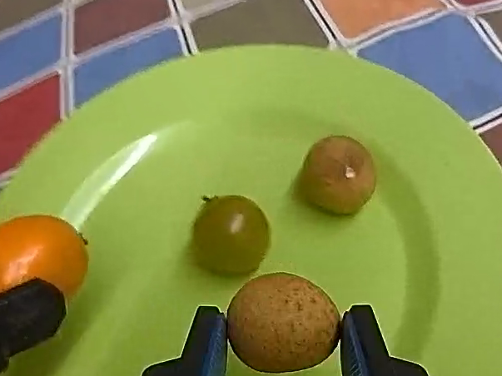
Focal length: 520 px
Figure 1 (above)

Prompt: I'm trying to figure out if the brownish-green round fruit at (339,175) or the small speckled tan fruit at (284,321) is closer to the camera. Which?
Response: the small speckled tan fruit

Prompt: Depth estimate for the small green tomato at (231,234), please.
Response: 17.6 centimeters

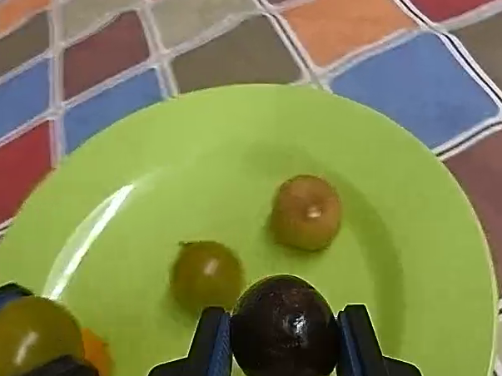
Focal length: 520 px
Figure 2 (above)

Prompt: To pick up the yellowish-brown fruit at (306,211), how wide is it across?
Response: 2.7 centimeters

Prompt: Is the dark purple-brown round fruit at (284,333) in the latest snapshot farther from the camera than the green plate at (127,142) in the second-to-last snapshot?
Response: no

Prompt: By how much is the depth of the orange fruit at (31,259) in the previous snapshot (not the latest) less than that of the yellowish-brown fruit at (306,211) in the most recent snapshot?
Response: 5.4 centimeters

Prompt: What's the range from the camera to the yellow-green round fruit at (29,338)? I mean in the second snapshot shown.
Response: 11.7 centimeters

